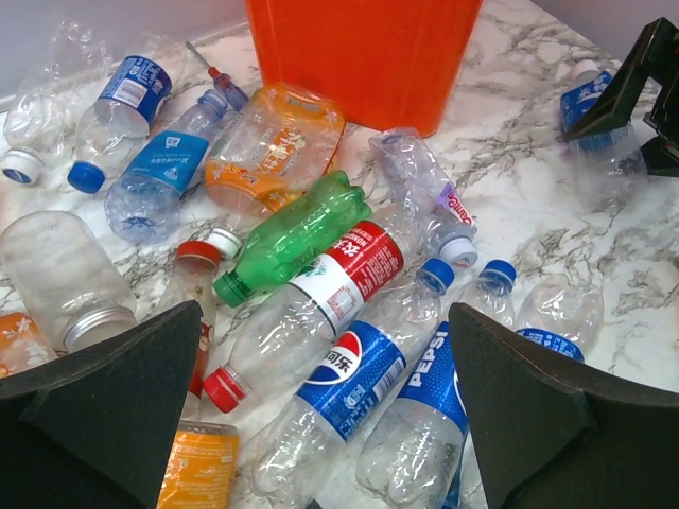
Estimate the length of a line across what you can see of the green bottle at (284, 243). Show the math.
Physical size ≈ 15.7 cm
Edge pixels: (219, 296), (356, 186)
Size in the image = √((356 − 219)² + (296 − 186)²) = 176 px
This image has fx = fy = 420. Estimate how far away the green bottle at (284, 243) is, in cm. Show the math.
Depth = focal length × physical size / size in the image = 420 × 15.7 / 176 = 37.5 cm
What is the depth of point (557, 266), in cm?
42.2
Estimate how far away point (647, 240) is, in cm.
44.1
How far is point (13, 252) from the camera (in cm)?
34.3
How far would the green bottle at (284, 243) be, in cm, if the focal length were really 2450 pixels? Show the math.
Depth = focal length × physical size / size in the image = 2450 × 15.7 / 176 = 218.6 cm
